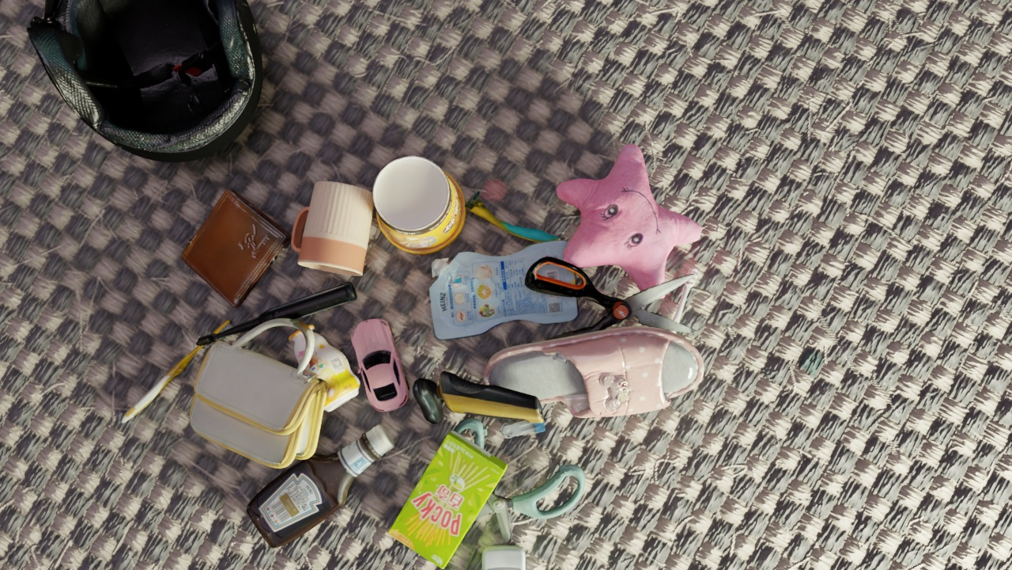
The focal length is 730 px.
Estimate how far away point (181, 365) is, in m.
0.945
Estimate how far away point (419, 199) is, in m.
0.857
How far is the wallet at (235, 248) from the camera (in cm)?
95.0
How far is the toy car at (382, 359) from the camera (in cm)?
93.7
